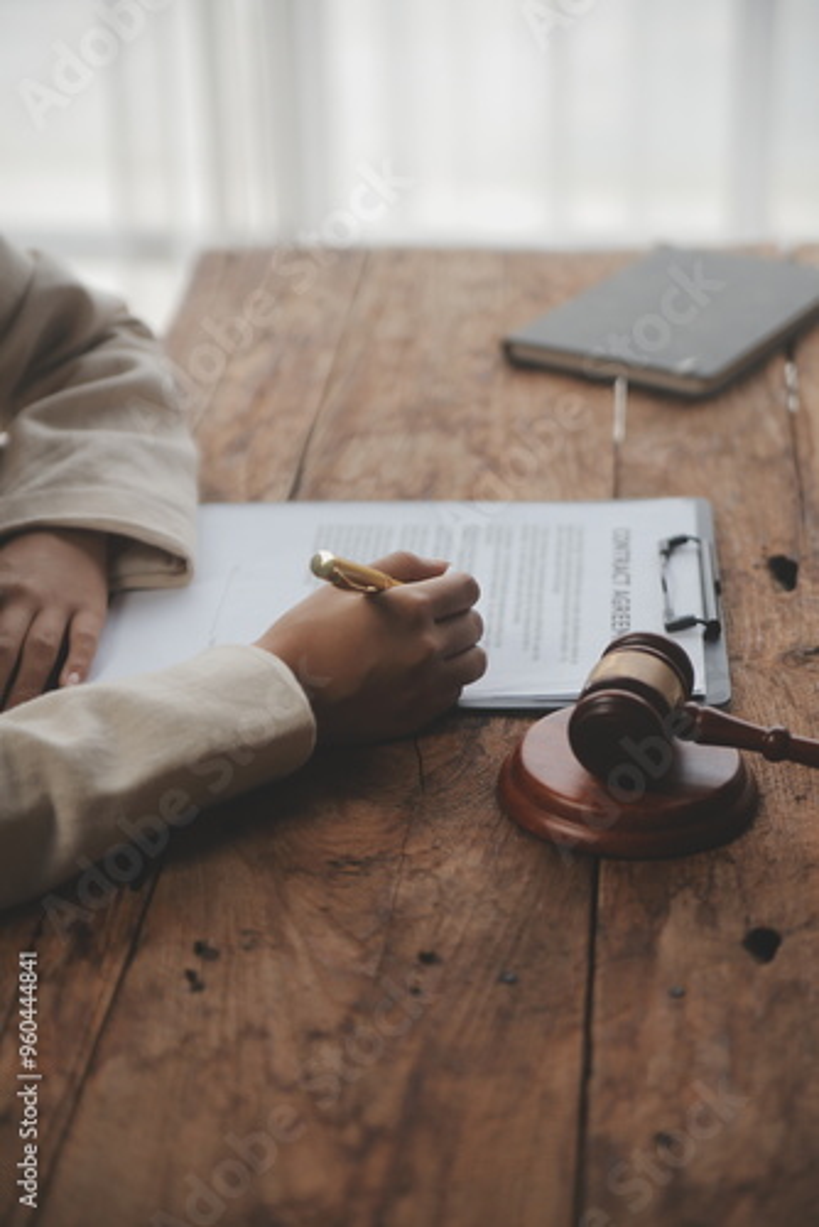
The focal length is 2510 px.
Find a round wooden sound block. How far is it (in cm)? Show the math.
Location: (626, 796)
Edges: (499, 784), (754, 808)
Size in the image = sqrt((754 - 499)^2 + (808 - 784)^2) = 256 px
Physical size: about 10.5 cm
Depth = focal length * physical size / size in the image = 2510 * 10.5 / 256 = 102.9 cm
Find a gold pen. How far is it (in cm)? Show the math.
Location: (351, 573)
Edges: (310, 563), (396, 587)
Size in the image = sqrt((396 - 310)^2 + (587 - 563)^2) = 89 px
Physical size: about 3.9 cm
Depth = focal length * physical size / size in the image = 2510 * 3.9 / 89 = 110.0 cm
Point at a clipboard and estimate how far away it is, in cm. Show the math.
Location: (494, 543)
Edges: (116, 597), (719, 587)
Size in the image = sqrt((719 - 116)^2 + (597 - 587)^2) = 603 px
Physical size: about 29.4 cm
Depth = focal length * physical size / size in the image = 2510 * 29.4 / 603 = 122.4 cm
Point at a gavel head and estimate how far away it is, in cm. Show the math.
Location: (628, 700)
Edges: (584, 766), (673, 641)
Size in the image = sqrt((673 - 584)^2 + (766 - 641)^2) = 153 px
Physical size: about 6.2 cm
Depth = focal length * physical size / size in the image = 2510 * 6.2 / 153 = 101.7 cm
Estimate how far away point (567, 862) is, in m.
1.02
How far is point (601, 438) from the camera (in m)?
1.39
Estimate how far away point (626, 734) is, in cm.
101.9
